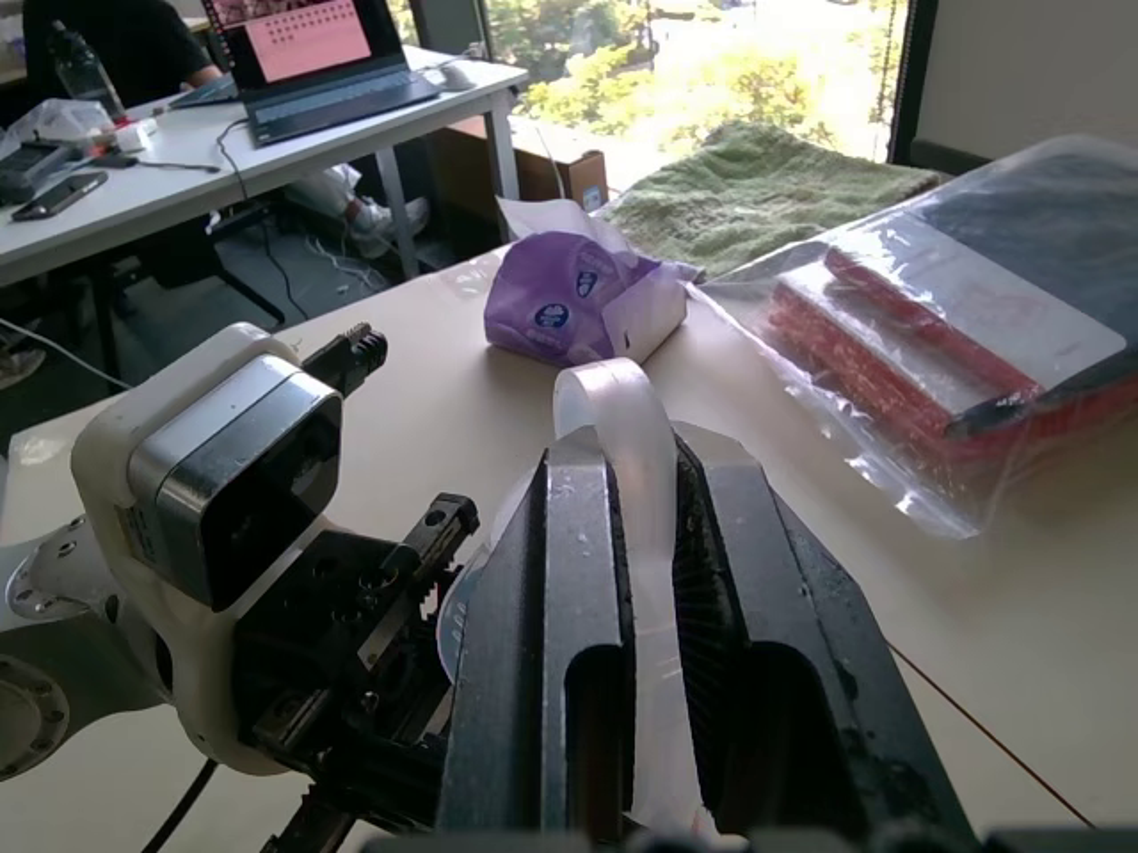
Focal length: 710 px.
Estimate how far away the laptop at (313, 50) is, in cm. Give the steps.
True span ≈ 32.0 cm
Opposite edges: (234, 73), (393, 28)
Apparent span = √((393 - 234)² + (73 - 28)²) = 165 px
Distance from the camera = focal length × true span / apparent span = 710 × 32.0 / 165 = 137.7 cm
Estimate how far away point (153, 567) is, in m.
0.14
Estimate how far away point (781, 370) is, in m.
0.42
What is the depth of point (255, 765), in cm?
17.1
